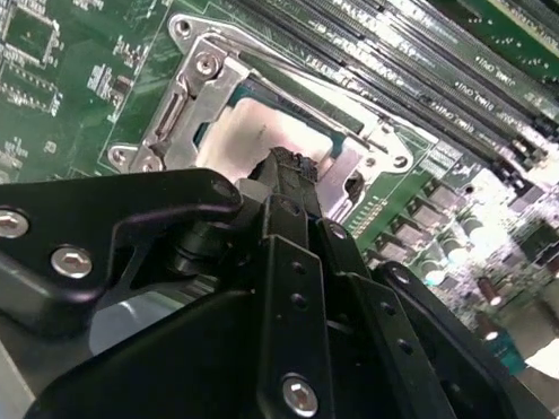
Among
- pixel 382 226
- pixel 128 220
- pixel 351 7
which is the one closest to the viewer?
pixel 128 220

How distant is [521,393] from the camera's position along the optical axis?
0.094 m

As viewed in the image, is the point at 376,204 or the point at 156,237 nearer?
the point at 156,237

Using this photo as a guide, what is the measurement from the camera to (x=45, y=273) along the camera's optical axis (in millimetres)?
64

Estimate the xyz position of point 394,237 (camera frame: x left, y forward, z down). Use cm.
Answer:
(-4.8, 19.1, 1.2)

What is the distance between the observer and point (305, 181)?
6.16 inches

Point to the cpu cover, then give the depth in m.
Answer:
(186, 102), 0.157 m

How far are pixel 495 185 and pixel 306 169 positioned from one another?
3.10 inches

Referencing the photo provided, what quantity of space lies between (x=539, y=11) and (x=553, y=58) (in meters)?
0.023

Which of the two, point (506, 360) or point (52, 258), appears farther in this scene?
point (506, 360)

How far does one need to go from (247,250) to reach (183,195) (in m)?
0.020

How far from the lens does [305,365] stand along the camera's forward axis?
69 millimetres

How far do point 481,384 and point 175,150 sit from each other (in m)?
0.122

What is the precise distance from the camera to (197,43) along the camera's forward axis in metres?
0.147

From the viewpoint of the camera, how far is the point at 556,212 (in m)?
0.189

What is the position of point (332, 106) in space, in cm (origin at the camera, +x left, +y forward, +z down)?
(-1.9, 16.1, -3.7)

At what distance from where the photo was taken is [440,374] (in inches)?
4.01

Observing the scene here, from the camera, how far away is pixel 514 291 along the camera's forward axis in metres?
0.211
